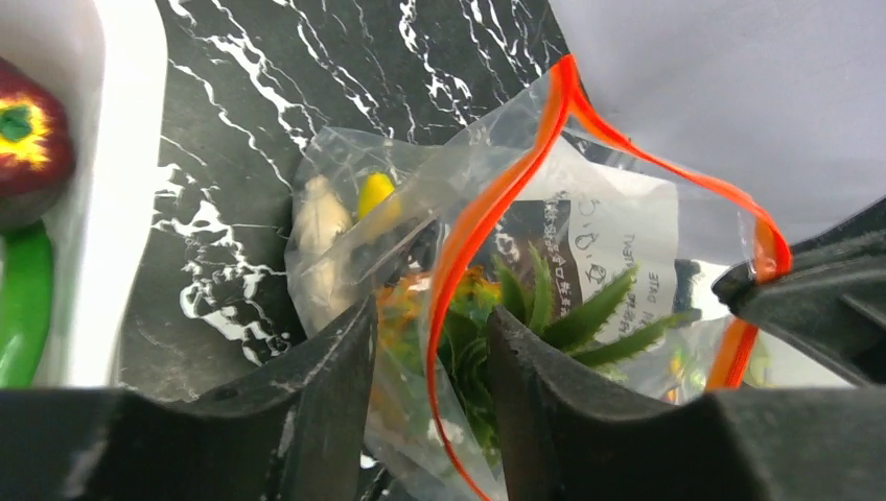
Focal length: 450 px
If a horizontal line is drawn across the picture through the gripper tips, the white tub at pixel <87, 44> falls above it.
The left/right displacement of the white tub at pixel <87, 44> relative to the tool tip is 11.0 cm to the left.
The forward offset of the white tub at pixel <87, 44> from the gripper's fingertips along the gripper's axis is 6.2 cm.
